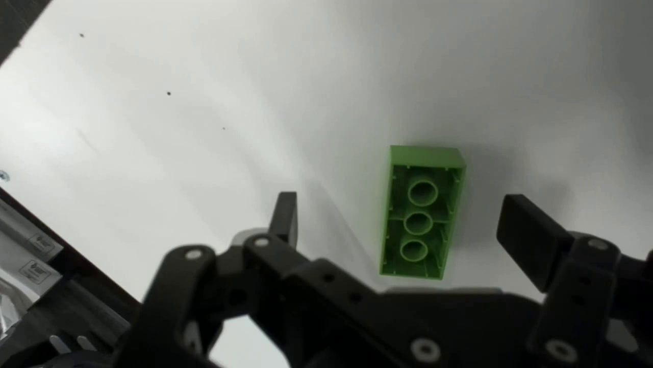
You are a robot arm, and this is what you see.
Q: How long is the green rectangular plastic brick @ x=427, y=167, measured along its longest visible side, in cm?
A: roughly 6.5 centimetres
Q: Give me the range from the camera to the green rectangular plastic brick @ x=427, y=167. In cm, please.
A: roughly 17.1 centimetres
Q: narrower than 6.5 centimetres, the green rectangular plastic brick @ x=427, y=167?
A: yes
